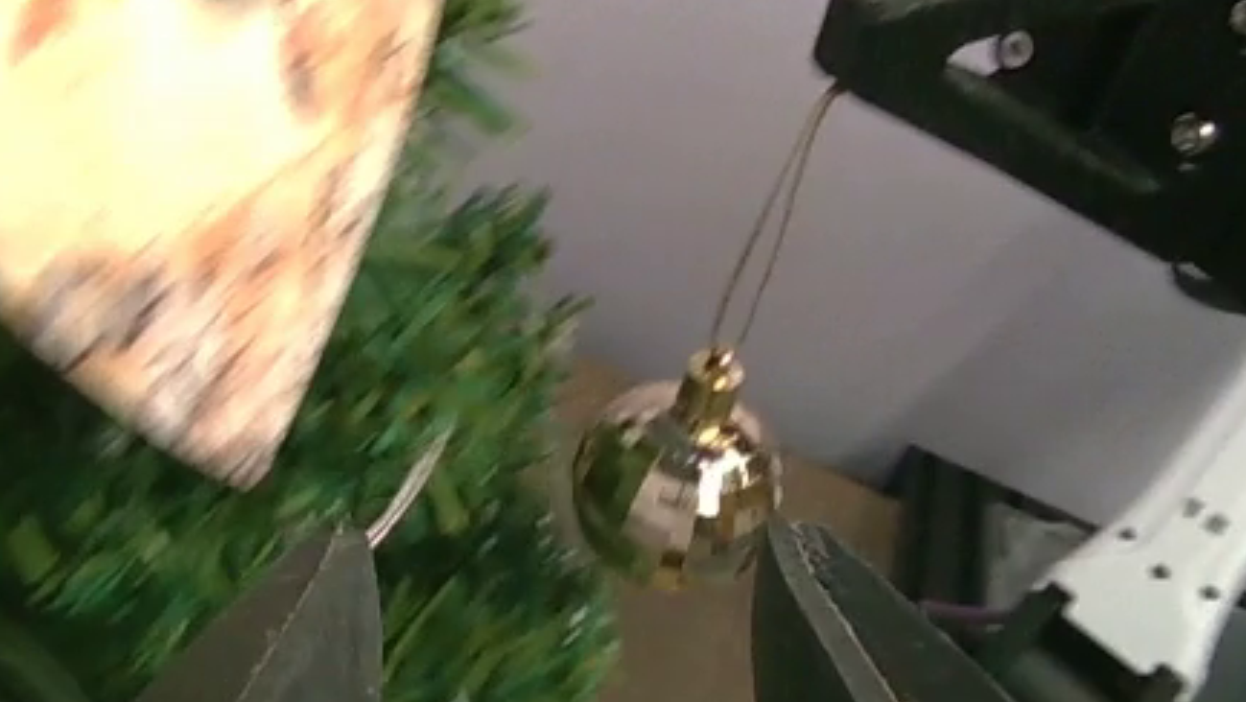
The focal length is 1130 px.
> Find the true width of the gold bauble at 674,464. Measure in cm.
Probably around 3.6 centimeters.
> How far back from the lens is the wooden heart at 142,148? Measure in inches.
4.2 inches or so.
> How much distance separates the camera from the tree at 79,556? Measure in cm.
14.4 centimeters or so.
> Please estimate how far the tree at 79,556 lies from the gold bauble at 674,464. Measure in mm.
The distance is about 99 millimeters.
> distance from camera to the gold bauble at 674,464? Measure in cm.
19.9 centimeters from the camera.
